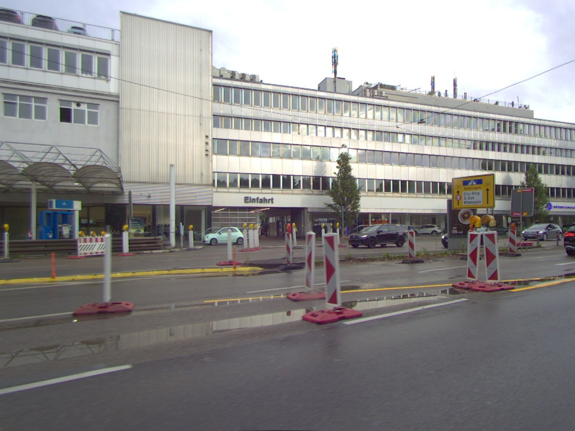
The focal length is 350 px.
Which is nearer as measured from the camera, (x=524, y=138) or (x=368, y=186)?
(x=368, y=186)

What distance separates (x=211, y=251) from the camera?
1810 centimetres

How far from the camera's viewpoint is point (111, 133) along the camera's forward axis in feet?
97.5

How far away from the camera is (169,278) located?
35.3ft

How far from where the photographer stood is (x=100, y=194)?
2894 centimetres

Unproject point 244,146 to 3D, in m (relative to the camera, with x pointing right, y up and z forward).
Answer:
(-5.22, 8.13, 43.23)

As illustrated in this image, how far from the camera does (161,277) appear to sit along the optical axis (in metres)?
10.4

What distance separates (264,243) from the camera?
2556 cm

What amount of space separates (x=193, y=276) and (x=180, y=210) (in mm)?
21813

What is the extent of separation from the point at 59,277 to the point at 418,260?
11.8 meters

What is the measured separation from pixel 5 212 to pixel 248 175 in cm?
2275

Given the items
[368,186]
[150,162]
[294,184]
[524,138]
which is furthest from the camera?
[524,138]

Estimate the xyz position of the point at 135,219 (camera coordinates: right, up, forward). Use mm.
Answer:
(-12955, -346, 29932)

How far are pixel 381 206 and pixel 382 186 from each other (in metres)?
5.45

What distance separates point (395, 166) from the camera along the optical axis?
46.0 m

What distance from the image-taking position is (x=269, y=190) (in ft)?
132

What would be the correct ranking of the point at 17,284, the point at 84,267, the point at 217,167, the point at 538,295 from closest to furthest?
the point at 538,295
the point at 17,284
the point at 84,267
the point at 217,167

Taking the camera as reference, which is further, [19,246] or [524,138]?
[524,138]

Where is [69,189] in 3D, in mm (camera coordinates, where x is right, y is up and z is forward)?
(-17595, 2050, 28330)

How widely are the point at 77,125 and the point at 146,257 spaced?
19.7m

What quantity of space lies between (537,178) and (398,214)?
19050mm

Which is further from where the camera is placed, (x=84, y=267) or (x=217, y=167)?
(x=217, y=167)

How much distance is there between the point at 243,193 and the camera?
39137 millimetres
